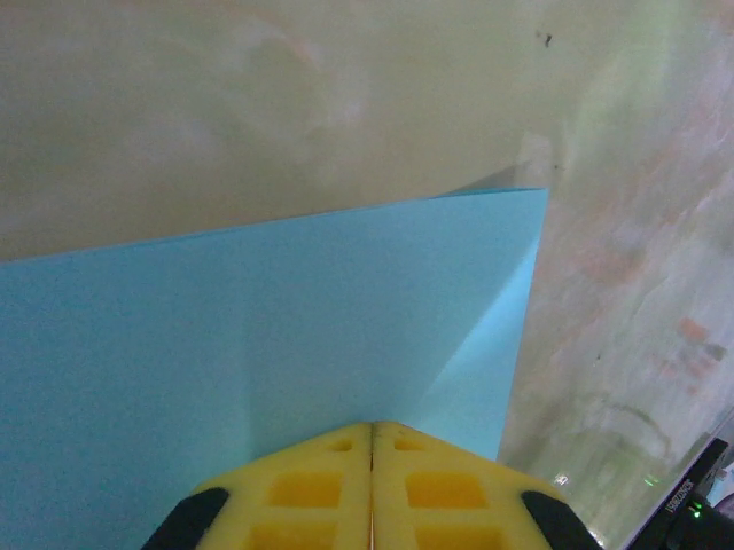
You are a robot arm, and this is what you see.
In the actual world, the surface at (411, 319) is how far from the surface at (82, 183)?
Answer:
59mm
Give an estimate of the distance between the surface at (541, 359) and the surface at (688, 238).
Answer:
100mm
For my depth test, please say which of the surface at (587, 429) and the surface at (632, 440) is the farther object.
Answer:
the surface at (632, 440)
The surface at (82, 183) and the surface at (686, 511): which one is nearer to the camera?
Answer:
the surface at (82, 183)
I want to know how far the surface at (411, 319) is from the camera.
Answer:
89mm
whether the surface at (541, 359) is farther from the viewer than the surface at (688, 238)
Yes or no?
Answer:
no
